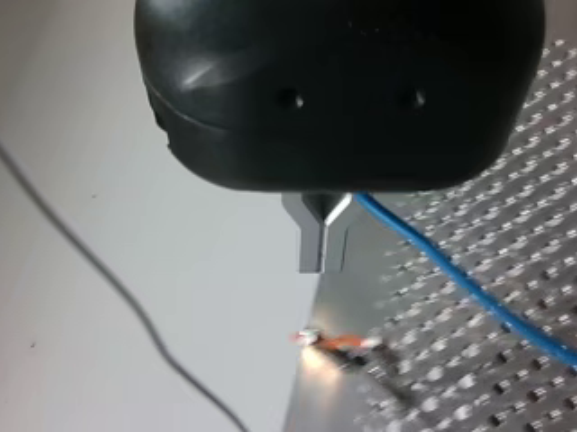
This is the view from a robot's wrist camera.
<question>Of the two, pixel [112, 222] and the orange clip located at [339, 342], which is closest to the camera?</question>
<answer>The orange clip located at [339, 342], by the look of it.</answer>
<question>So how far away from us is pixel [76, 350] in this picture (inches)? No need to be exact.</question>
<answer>Estimated at 19 in.</answer>
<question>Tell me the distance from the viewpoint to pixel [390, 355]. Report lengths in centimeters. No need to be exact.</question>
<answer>37 cm.</answer>
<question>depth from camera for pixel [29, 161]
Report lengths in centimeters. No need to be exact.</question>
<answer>It's 59 cm away.</answer>
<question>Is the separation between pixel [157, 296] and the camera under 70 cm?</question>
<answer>yes</answer>
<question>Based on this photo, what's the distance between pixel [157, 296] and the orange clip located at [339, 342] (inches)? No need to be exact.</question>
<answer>I get 7 in.</answer>
